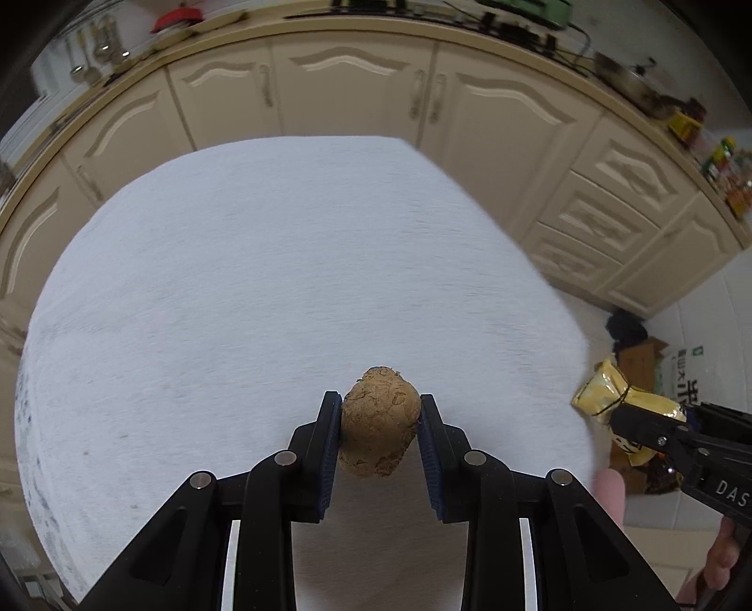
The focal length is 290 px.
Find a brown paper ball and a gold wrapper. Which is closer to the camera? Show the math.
Brown paper ball: pixel (382, 406), depth ≈ 9.7 cm
Gold wrapper: pixel (607, 389), depth ≈ 11.8 cm
Comparison: 9.7 < 11.8
Closer to the camera: brown paper ball
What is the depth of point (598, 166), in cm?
49.3
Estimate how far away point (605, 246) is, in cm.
70.5
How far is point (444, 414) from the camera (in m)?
0.129
